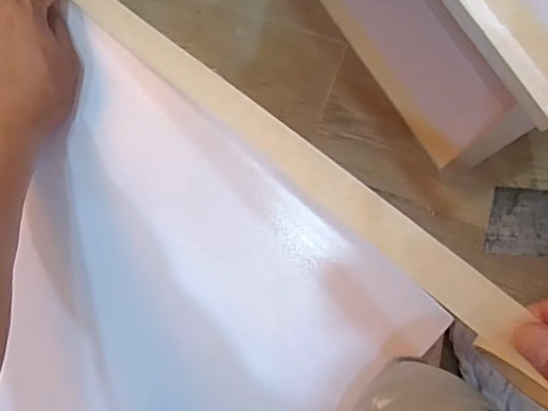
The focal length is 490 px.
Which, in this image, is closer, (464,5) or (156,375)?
(464,5)

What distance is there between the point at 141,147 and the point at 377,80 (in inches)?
17.42

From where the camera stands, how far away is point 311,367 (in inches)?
14.70

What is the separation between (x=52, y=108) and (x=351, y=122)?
46.3 centimetres

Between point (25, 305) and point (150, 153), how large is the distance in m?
0.16

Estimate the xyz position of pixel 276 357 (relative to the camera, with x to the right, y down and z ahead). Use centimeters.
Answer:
(0.2, 11.7, 37.9)

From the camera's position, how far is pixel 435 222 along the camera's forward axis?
27.72 inches

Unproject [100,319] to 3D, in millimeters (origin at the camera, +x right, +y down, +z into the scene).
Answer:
(-138, 90, 401)

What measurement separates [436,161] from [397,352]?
403mm

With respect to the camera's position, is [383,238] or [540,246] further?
[540,246]

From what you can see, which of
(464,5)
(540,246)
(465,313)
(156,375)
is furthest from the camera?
(540,246)

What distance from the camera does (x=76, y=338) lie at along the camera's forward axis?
15.84 inches

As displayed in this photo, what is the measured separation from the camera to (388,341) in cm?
37.1

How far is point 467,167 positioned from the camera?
69.4 cm

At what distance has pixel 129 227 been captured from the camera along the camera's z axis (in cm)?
40.2

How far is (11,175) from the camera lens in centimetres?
33.7

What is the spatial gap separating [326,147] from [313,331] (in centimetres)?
41.6

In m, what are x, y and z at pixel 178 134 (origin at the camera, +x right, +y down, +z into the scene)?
(-0.076, -0.057, 0.395)

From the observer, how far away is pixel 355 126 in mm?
740

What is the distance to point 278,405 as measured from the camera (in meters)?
0.38

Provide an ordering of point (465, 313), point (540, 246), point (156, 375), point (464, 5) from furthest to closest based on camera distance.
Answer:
point (540, 246), point (156, 375), point (464, 5), point (465, 313)

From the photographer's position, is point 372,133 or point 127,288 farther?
point 372,133

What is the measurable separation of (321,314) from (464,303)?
14.9 cm
